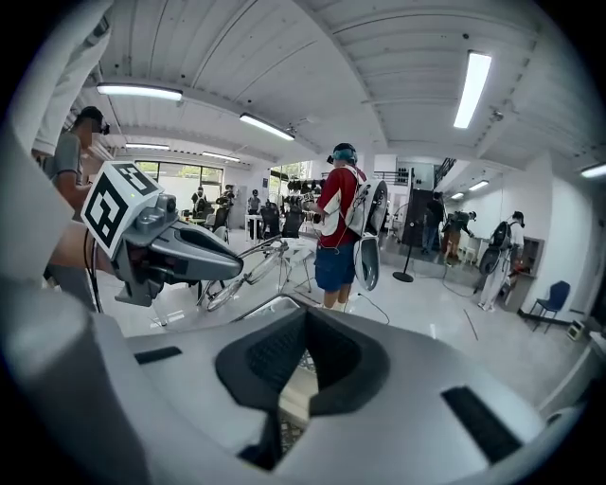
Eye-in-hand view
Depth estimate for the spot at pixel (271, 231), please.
~2.99 m
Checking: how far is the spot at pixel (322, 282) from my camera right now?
~1.13 m
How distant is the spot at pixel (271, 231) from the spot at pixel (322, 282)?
~2.13 m
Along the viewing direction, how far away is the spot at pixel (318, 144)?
~3.48 m
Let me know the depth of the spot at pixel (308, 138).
~3.20 m
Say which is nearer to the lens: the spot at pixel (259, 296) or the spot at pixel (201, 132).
The spot at pixel (259, 296)
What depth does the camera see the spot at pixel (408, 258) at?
~2.35 m
